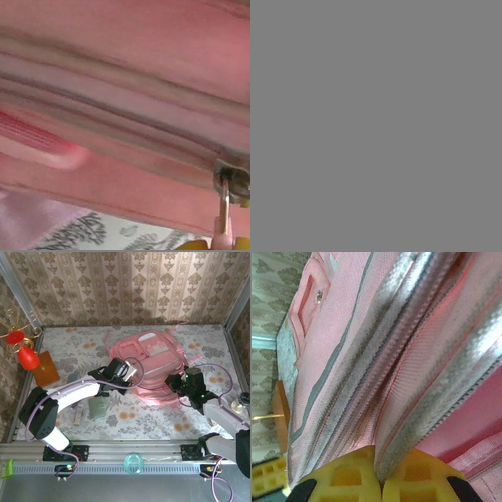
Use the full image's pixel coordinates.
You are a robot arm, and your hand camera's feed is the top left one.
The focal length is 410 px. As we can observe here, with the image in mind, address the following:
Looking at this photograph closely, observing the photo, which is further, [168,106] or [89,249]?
[89,249]

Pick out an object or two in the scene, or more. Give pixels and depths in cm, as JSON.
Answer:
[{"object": "metal zip slider", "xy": [244, 185], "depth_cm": 7.5}]

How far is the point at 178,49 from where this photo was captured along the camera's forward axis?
76 mm

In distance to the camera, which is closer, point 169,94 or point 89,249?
point 169,94

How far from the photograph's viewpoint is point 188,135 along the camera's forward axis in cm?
7.8

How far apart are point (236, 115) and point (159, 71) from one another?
0.02 meters

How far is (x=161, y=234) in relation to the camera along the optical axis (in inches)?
7.05

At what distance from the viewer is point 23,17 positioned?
0.08m

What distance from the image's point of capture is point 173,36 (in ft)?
0.25

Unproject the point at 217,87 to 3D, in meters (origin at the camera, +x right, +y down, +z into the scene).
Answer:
(0.017, -0.007, 0.075)

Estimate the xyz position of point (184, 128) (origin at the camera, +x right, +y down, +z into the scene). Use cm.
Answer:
(1.1, 0.1, 7.8)

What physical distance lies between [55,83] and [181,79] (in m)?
0.03

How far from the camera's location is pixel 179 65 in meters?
0.08

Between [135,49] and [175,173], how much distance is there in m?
0.03

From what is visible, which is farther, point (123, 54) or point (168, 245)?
point (168, 245)

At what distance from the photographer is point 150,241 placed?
0.18 meters

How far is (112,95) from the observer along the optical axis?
81mm
